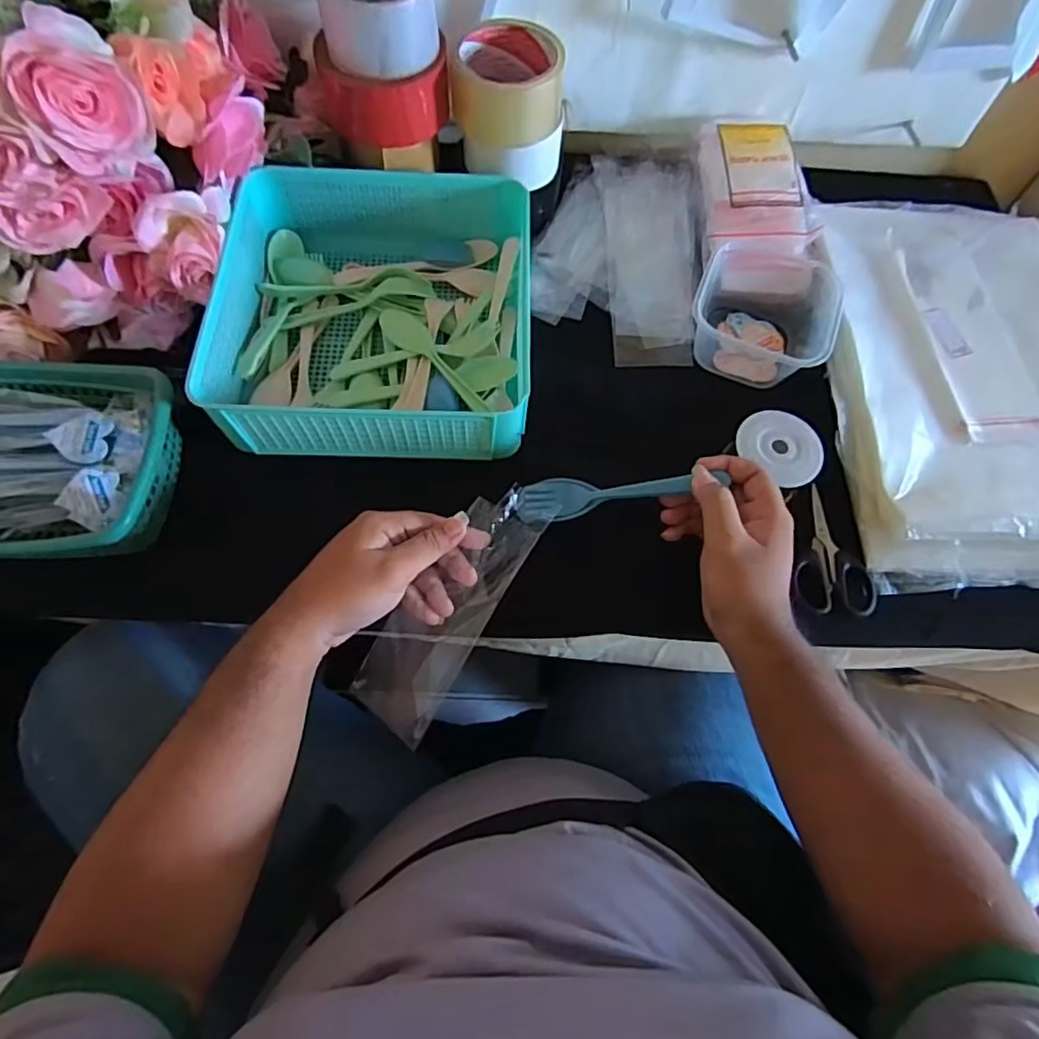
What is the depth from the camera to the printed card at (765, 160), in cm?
56.3
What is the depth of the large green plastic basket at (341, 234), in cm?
51.5
